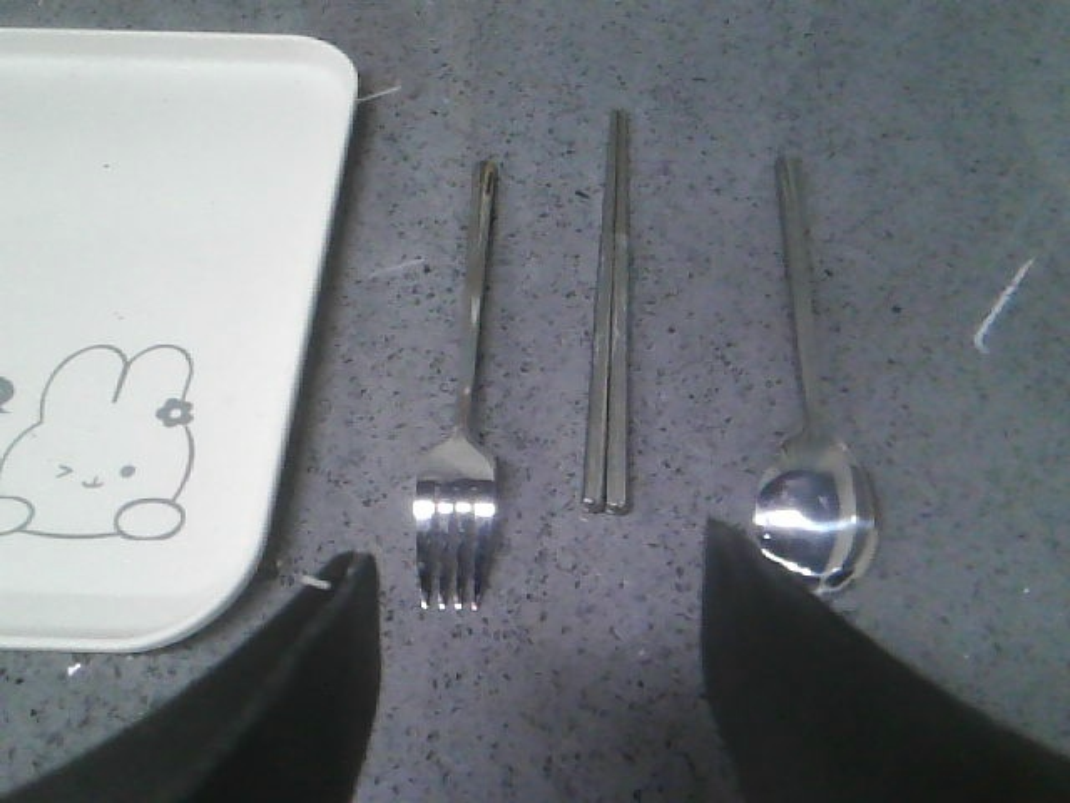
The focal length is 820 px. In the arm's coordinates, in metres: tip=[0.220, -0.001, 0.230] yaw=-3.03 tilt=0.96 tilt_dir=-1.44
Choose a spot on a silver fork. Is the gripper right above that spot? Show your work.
Silver fork: at (455, 506)
Spot straight below the gripper: (567, 768)
Error right in the image ~ -0.032 m
Error up in the image ~ 0.073 m
Image right, in the arm's axes = (cos(yaw), sin(yaw)) = (cos(-3.03), sin(-3.03)) = (-0.994, -0.111)
Image up, in the arm's axes = (-sin(yaw), cos(yaw)) = (0.111, -0.994)
Move = error right * image right + error up * image up = -0.032 * (-0.994, -0.111) + 0.073 * (0.111, -0.994) = (0.040, -0.069) m
Goal = tip + move = (0.220, -0.001) + (0.040, -0.069) = (0.260, -0.070) m
Distance to move = sqrt(0.040**2 + (-0.069)**2) = 0.080 m
Lined up (within 0.02 m)? 0.080 >= 0.02, so no
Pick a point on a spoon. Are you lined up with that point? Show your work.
Spoon: at (815, 509)
Spot straight below the gripper: (567, 768)
Error right in the image ~ 0.080 m
Error up in the image ~ 0.073 m
Image right, in the arm's axes = (cos(yaw), sin(yaw)) = (cos(-3.03), sin(-3.03)) = (-0.994, -0.111)
Image up, in the arm's axes = (-sin(yaw), cos(yaw)) = (0.111, -0.994)
Move = error right * image right + error up * image up = 0.080 * (-0.994, -0.111) + 0.073 * (0.111, -0.994) = (-0.071, -0.081) m
Goal = tip + move = (0.220, -0.001) + (-0.071, -0.081) = (0.149, -0.082) m
Distance to move = sqrt((-0.071)**2 + (-0.081)**2) = 0.108 m
Lined up (within 0.02 m)? 0.108 >= 0.02, so no
